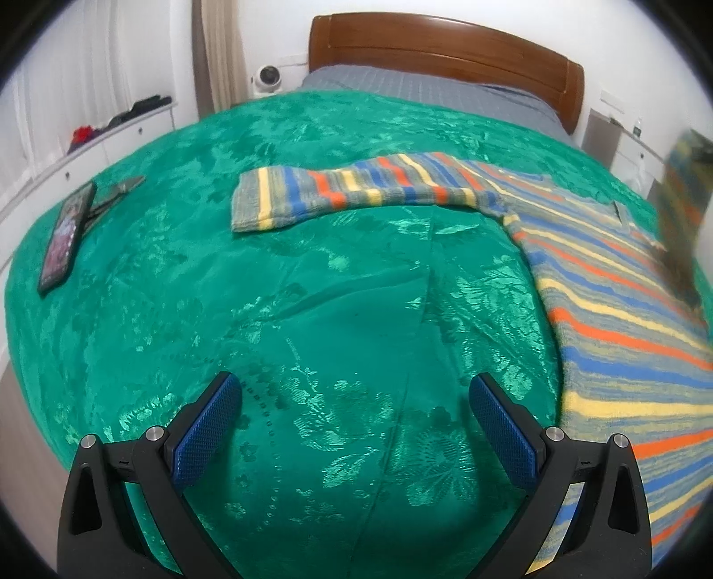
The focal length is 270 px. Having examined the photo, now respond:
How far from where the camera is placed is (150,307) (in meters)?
0.133

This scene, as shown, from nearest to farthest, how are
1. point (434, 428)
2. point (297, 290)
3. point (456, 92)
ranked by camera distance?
1. point (434, 428)
2. point (297, 290)
3. point (456, 92)

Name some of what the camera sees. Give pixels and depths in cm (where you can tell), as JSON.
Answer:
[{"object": "bed", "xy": [311, 311], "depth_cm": 13.7}, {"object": "striped sweater", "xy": [624, 321]}, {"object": "phone", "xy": [67, 235]}]

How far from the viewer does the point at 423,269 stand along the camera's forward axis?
0.519ft

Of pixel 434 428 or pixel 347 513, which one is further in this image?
pixel 434 428

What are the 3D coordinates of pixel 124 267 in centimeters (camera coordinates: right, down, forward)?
(-17.7, -2.1, 15.7)

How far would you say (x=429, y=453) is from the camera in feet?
0.301

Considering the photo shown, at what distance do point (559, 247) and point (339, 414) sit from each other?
0.697 feet

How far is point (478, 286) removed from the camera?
15.0 cm

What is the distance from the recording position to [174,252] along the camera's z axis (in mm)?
167

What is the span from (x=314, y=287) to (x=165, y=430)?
0.342 feet

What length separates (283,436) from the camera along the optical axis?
0.312 feet

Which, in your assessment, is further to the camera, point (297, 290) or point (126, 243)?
point (126, 243)

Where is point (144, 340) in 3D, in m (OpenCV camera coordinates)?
(-0.115, 0.025, 0.117)

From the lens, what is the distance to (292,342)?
4.90 inches

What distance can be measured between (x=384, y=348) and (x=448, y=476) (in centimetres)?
6.4

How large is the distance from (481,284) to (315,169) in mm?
204

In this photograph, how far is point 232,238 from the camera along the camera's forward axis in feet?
0.587
